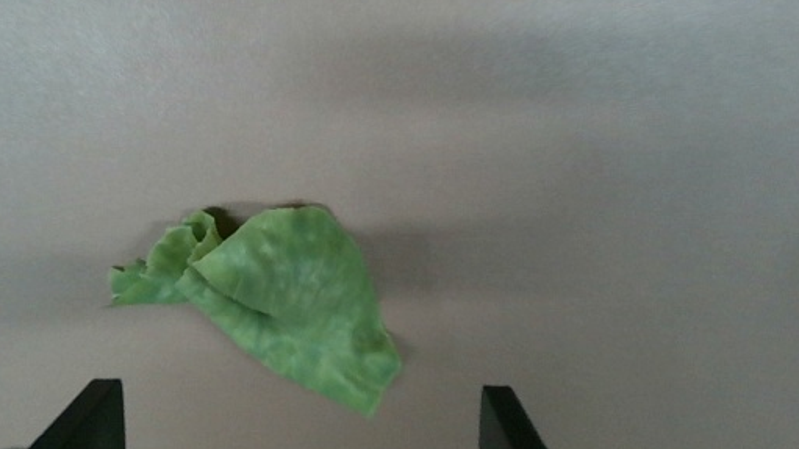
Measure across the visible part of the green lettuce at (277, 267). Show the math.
Real span ≈ 6.6 cm
Edges: (243, 348), (304, 206)
Span in pixels = sqrt((304 - 243)^2 + (348 - 206)^2) = 155 px
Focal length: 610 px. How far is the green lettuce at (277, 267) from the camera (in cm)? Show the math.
Depth = focal length * real span / span in pixels = 610 * 6.6 / 155 = 26.0 cm
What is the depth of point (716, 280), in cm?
29.8
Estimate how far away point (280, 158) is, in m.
0.27
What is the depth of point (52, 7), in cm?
25.0
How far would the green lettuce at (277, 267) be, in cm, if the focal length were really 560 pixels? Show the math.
Depth = focal length * real span / span in pixels = 560 * 6.6 / 155 = 23.8 cm
